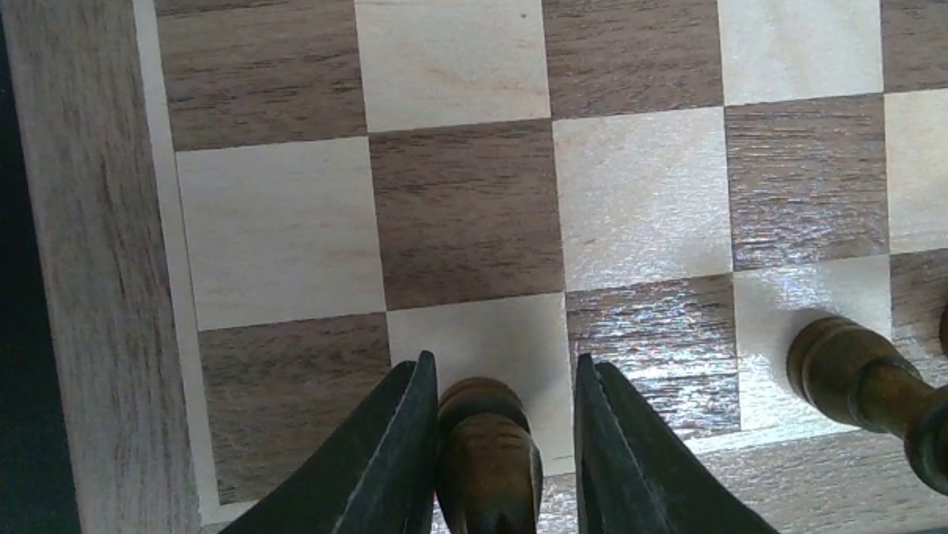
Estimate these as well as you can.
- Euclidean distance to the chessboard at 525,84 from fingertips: 2 inches
